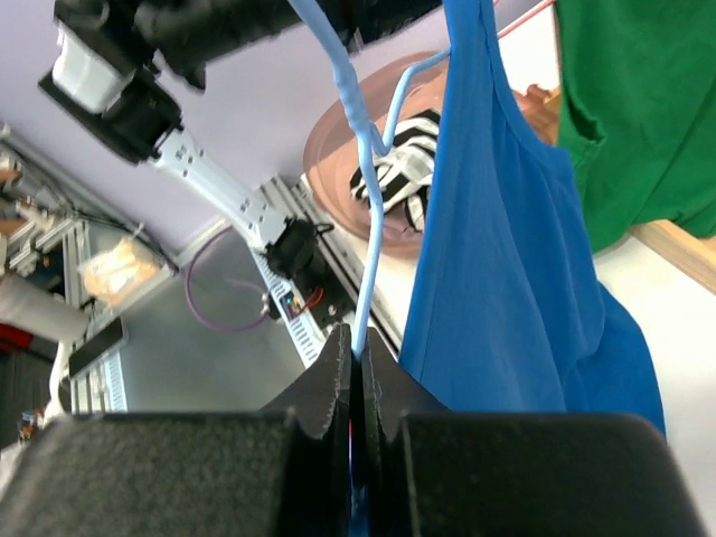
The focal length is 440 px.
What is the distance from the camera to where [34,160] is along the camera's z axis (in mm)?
710

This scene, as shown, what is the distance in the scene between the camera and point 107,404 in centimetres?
81.0

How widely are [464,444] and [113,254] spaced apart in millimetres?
1017

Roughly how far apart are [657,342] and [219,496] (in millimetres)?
614

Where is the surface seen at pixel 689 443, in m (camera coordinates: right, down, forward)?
(0.348, 0.181, 0.461)

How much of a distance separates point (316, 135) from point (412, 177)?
0.771ft

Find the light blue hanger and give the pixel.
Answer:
[364,168]

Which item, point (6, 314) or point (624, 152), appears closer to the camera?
point (624, 152)

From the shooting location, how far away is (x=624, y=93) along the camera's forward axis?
438 mm

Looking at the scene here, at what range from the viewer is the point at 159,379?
79.6cm

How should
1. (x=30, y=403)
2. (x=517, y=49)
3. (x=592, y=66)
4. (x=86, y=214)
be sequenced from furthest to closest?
(x=30, y=403)
(x=517, y=49)
(x=86, y=214)
(x=592, y=66)

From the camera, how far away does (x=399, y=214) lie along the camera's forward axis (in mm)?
696

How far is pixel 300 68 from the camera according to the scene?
2.714 feet

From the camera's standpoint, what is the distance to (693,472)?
448 millimetres

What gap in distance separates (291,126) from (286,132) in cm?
1.5

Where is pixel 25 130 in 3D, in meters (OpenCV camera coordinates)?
(-0.535, -0.227, 0.687)

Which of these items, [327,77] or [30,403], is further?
[30,403]

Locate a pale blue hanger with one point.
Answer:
[360, 129]

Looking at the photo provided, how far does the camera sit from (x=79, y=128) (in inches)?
28.26
